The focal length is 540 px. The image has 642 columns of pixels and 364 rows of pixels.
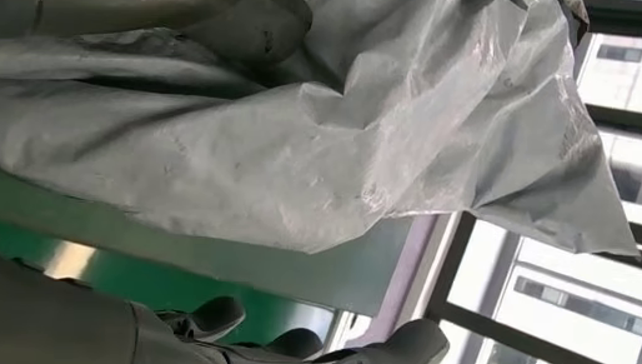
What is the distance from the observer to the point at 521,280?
2.973m

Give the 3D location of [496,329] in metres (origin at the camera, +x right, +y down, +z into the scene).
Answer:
(0.944, 0.796, 2.921)

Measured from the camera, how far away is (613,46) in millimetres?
3175

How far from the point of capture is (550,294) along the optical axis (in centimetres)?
288.8

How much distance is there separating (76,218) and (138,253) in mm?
60

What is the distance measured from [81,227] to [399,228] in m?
0.447

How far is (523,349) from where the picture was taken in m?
2.834

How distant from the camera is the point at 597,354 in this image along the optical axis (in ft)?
8.862

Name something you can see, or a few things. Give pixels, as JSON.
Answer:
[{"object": "bag", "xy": [375, 94]}]

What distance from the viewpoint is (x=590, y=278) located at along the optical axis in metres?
2.837

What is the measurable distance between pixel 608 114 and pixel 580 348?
50.75 inches

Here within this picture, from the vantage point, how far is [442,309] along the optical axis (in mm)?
3082

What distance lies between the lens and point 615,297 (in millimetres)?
2760

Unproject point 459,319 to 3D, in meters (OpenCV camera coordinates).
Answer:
(0.767, 0.767, 3.020)
